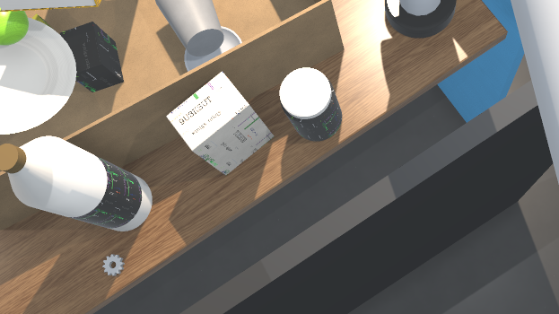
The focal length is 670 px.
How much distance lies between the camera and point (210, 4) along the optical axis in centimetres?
99.4

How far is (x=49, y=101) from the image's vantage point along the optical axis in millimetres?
965

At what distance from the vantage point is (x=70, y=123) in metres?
1.068

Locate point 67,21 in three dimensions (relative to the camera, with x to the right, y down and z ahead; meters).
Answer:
(-0.350, -0.223, 1.111)

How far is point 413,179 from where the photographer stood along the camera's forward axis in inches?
21.42

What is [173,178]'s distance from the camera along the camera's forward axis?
1016mm

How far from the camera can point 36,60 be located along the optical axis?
998mm

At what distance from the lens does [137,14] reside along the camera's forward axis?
108.9cm

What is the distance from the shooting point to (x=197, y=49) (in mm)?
993

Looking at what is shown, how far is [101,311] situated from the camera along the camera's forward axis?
171.4 centimetres
